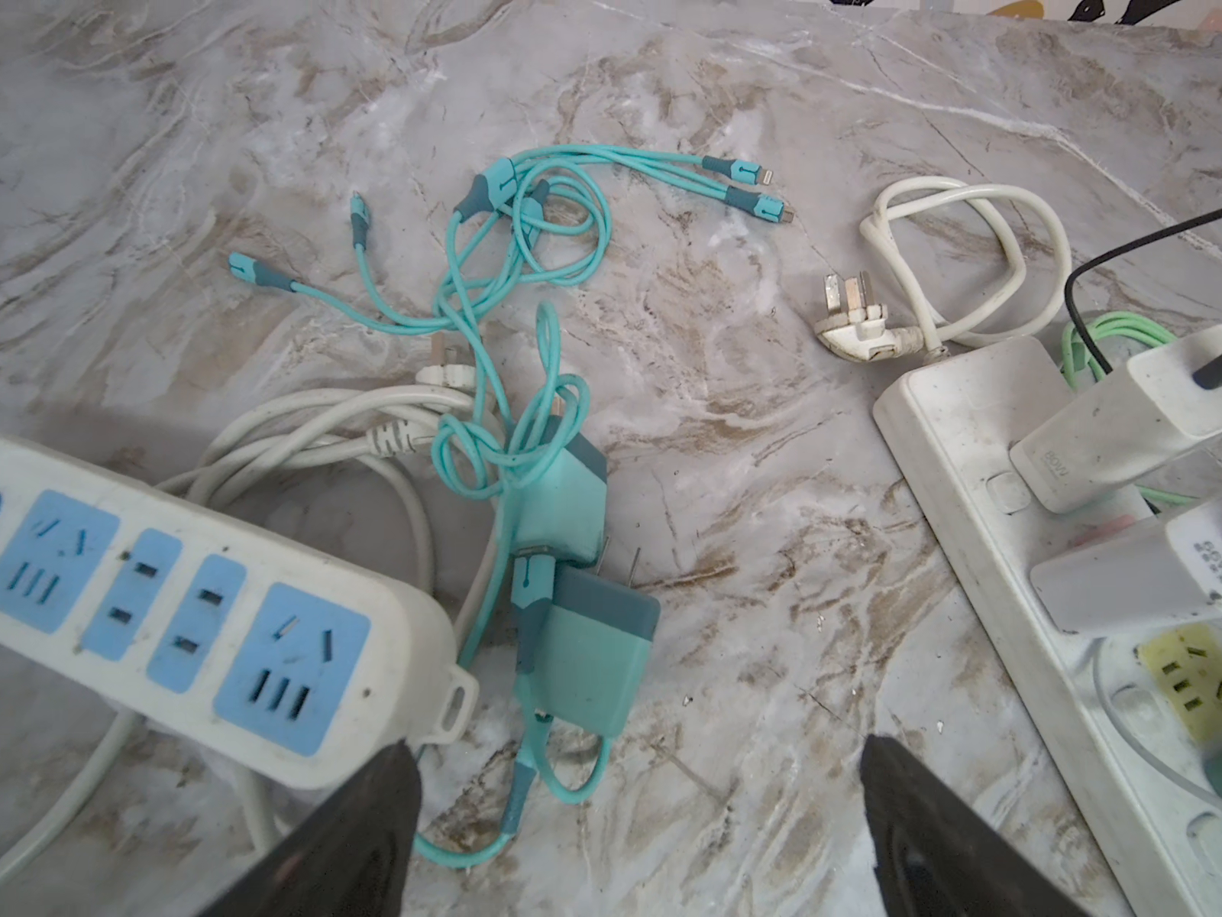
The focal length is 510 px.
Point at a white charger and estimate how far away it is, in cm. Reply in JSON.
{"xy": [1142, 415], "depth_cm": 16.6}
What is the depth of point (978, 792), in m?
0.200
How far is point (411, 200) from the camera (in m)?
0.267
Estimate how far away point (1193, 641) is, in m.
0.200
